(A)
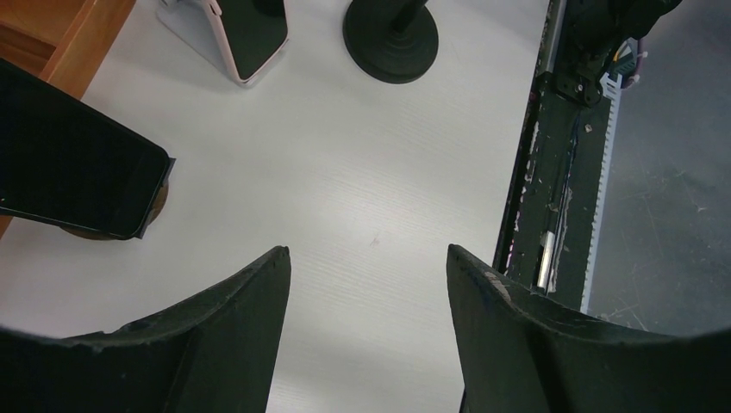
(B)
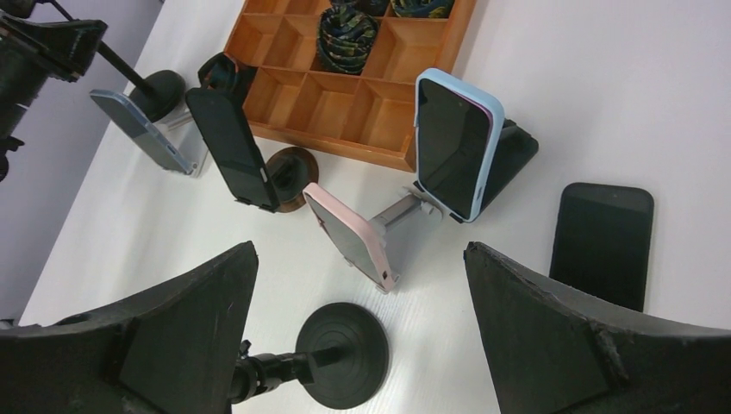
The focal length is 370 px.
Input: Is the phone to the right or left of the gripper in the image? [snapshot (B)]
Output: right
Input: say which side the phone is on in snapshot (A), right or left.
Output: left
